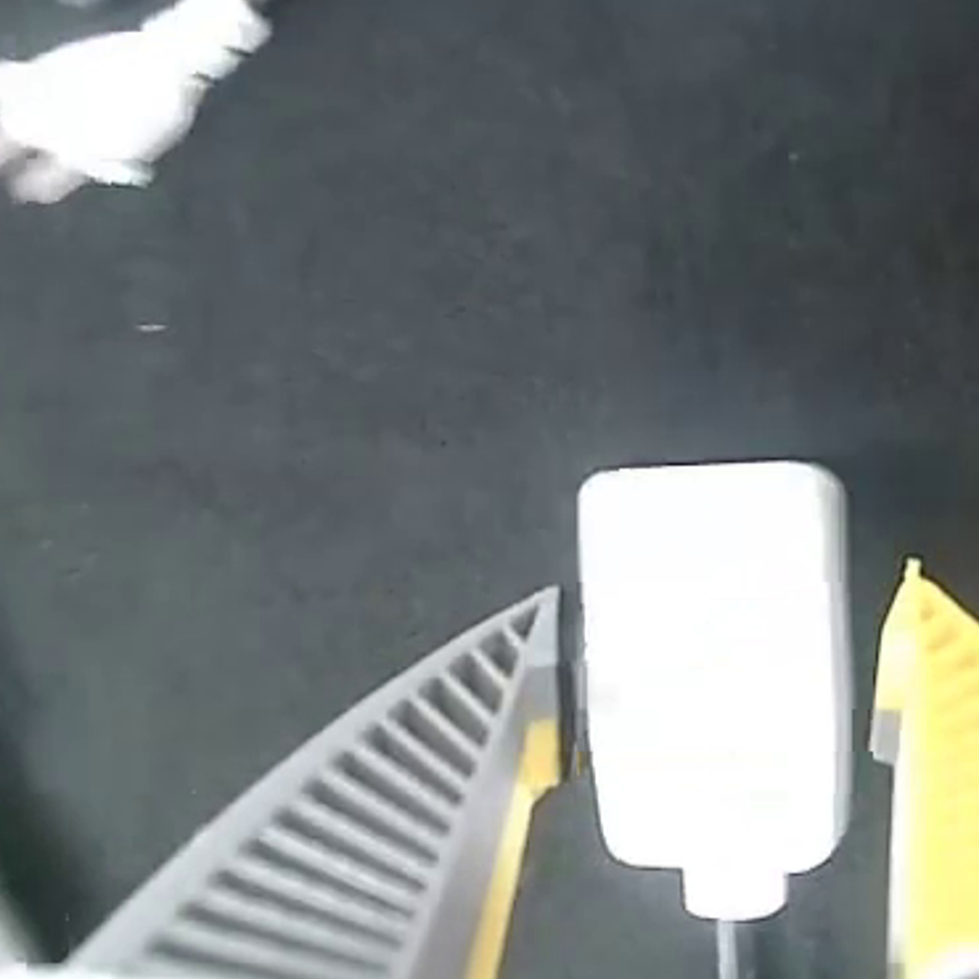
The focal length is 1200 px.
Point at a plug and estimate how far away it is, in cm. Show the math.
Pixel: (93, 109)
Opposite edges: (87, 40), (141, 184)
Size in pixels = √((141 - 87)² + (184 - 40)²) = 154 px
True size ≈ 2.8 cm
Distance from the camera = focal length × true size / size in pixels = 1200 × 2.8 / 154 = 21.8 cm
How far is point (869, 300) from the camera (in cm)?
16.1
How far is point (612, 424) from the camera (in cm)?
17.6
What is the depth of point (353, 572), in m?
0.193
